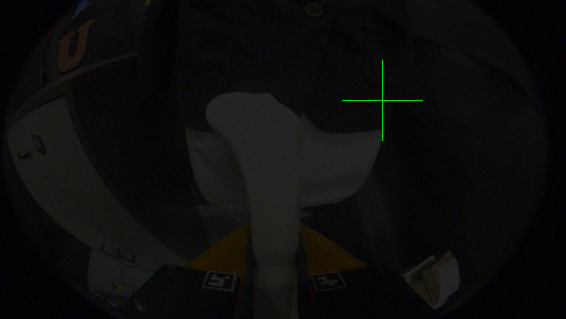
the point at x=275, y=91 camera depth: 20.8cm
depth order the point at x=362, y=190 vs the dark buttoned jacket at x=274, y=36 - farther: the point at x=362, y=190
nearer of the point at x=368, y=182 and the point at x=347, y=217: the point at x=368, y=182
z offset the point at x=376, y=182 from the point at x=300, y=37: 56.3cm
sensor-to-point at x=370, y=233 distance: 77.6cm
